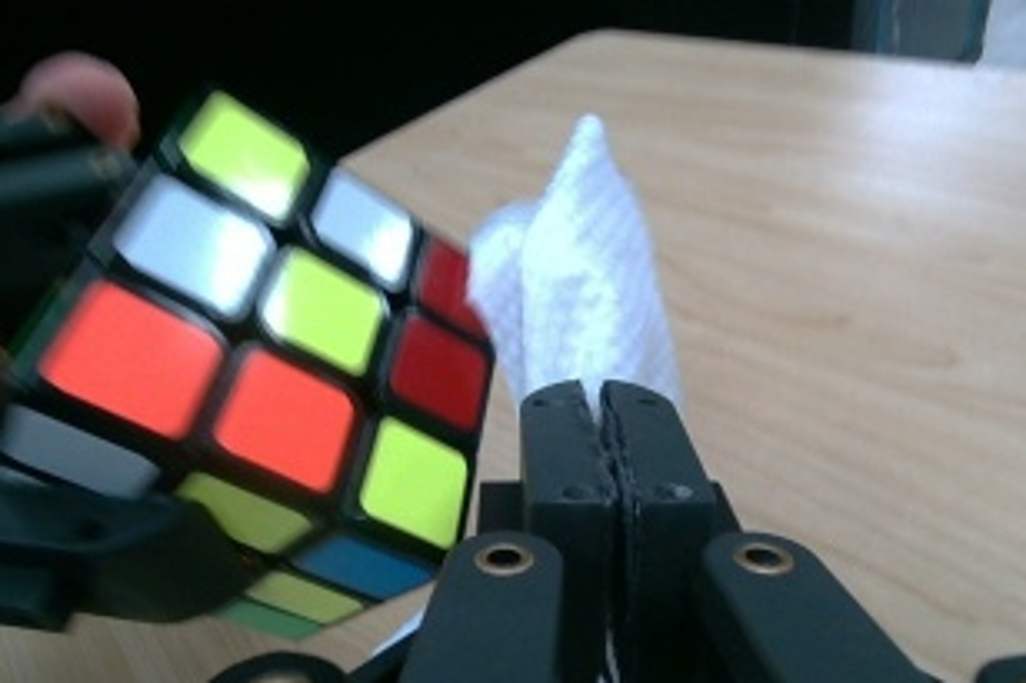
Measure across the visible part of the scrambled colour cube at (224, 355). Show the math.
Physical size ≈ 7.2 cm
Endpoints: (81, 264), (466, 509)
Size in the image = sqrt((466 - 81)^2 + (509 - 264)^2) = 456 px
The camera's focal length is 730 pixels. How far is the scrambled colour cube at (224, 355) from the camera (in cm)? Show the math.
Distance = focal length * physical size / size in the image = 730 * 7.2 / 456 = 11.5 cm
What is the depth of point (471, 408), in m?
0.142
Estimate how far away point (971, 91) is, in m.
0.400
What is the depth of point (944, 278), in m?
0.291
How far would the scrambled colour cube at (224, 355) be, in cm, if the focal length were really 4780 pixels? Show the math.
Distance = focal length * physical size / size in the image = 4780 * 7.2 / 456 = 75.5 cm
